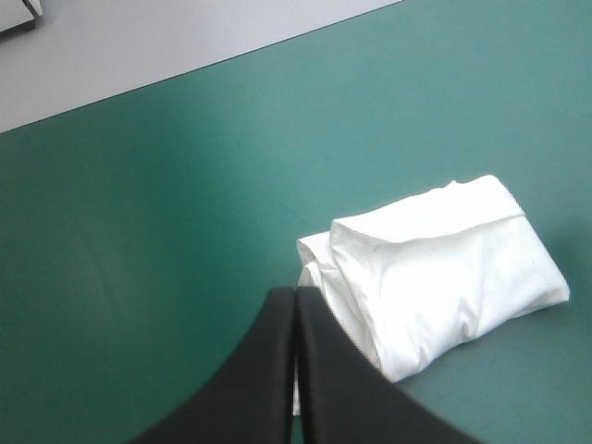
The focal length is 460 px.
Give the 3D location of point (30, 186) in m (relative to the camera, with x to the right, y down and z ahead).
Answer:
(-0.319, -0.016, 0.564)

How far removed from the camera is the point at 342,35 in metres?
0.629

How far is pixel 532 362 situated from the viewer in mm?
412

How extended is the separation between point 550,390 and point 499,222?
0.161 meters

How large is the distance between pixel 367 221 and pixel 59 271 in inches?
13.31

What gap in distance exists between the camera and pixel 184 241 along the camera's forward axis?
1.658 feet

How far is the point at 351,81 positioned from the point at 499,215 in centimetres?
24.5

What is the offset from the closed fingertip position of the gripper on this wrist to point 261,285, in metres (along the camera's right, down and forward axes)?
(-0.034, 0.058, 0.353)

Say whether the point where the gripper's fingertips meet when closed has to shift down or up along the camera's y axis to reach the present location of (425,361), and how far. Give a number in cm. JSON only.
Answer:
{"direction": "down", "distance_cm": 11.4}

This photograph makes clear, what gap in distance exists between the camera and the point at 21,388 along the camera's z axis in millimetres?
449

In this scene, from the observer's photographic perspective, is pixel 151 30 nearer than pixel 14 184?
No

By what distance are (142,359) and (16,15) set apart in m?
1.970

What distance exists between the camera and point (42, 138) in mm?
599

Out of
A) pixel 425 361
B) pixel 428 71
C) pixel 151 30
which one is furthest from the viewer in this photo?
pixel 151 30

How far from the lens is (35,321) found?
1.576 ft

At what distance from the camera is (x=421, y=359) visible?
41.4 centimetres

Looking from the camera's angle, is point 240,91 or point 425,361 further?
point 240,91

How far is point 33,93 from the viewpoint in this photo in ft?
5.542

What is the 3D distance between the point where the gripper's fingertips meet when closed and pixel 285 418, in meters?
0.052

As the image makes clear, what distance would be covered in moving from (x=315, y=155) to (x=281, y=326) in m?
0.455

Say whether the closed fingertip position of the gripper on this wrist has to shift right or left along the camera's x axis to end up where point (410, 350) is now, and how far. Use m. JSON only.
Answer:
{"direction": "right", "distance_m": 0.107}

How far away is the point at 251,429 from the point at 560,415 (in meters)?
0.431

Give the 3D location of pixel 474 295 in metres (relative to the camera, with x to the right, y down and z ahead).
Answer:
(0.174, 0.092, 0.441)

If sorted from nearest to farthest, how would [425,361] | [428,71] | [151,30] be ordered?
[425,361], [428,71], [151,30]

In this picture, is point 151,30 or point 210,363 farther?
point 151,30

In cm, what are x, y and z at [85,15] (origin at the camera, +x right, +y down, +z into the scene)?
(-82.7, -73.7, 184.9)

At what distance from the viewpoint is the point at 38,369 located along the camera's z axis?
456mm
